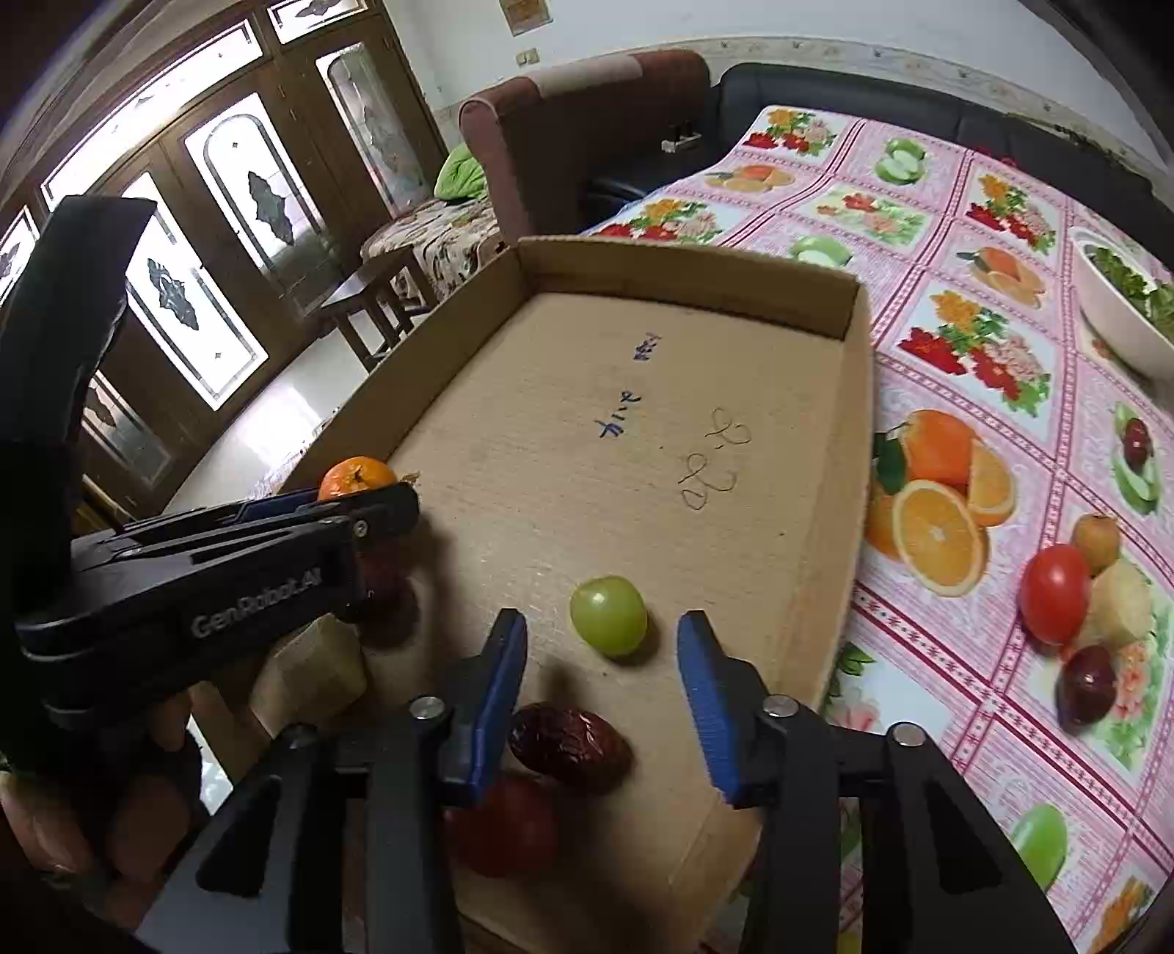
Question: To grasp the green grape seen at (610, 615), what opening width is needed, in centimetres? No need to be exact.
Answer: 3 centimetres.

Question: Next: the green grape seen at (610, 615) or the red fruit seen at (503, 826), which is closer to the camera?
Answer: The red fruit.

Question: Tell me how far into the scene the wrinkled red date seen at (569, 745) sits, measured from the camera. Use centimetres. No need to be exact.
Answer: 11 centimetres.

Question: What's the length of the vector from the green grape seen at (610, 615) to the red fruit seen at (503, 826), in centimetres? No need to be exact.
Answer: 7 centimetres.

